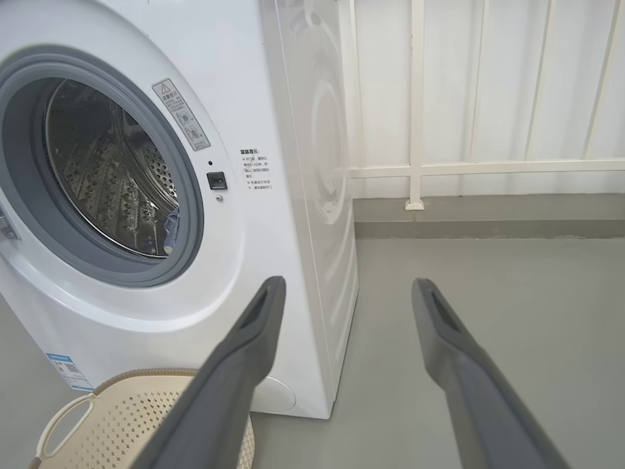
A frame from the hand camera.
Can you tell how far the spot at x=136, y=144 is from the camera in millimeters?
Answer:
699mm.
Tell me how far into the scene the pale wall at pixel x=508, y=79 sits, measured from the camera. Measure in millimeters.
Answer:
911mm.
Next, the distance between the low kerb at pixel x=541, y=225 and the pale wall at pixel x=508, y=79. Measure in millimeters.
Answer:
464mm.
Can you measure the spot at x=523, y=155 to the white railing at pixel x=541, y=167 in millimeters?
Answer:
67mm.
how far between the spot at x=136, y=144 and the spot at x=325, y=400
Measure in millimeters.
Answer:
626mm.
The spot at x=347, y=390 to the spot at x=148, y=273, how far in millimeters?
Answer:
396mm.
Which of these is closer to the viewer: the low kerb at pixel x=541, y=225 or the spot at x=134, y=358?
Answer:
The spot at x=134, y=358.
